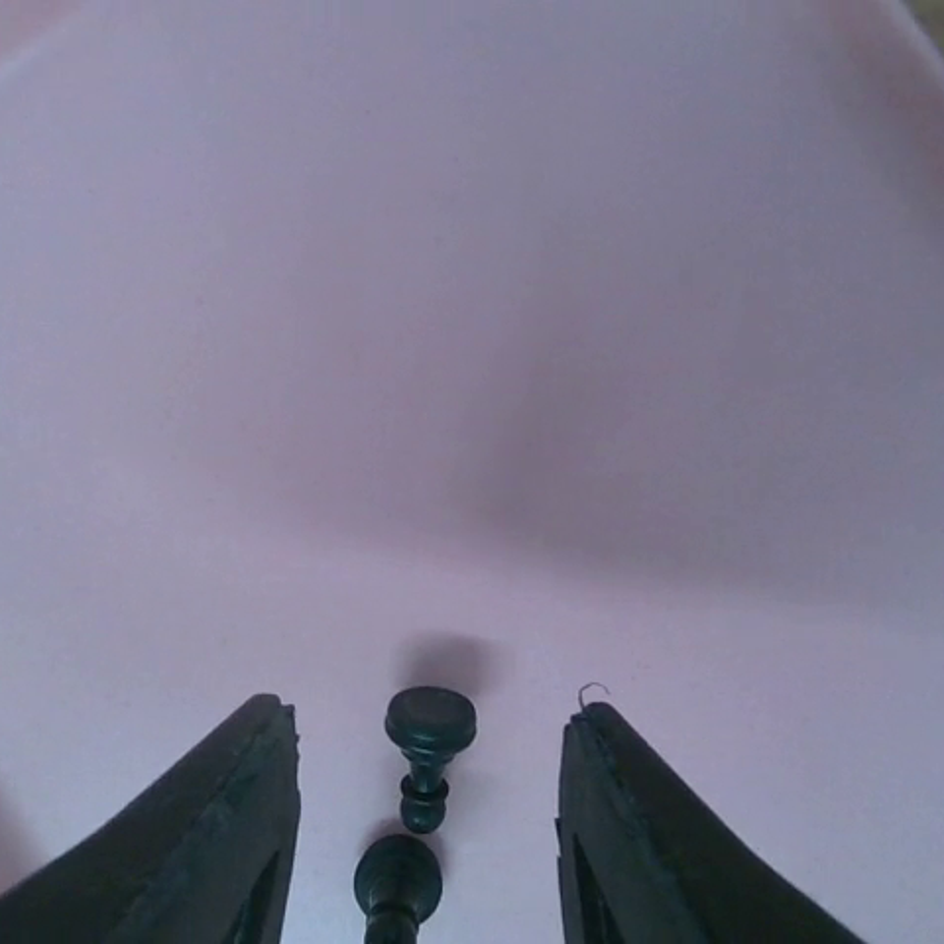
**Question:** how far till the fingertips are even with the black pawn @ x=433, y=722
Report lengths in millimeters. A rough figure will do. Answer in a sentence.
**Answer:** The black pawn @ x=433, y=722 lies ahead of the gripper tips, along the gripper axis, by 26 mm.

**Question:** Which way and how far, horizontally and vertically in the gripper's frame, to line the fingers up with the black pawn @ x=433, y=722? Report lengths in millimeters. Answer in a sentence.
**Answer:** The in-plane displacement from the gripper axis to the black pawn @ x=433, y=722 amounts to 1 mm left and 21 mm down.

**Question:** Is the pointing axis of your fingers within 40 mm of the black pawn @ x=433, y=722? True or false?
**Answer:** true

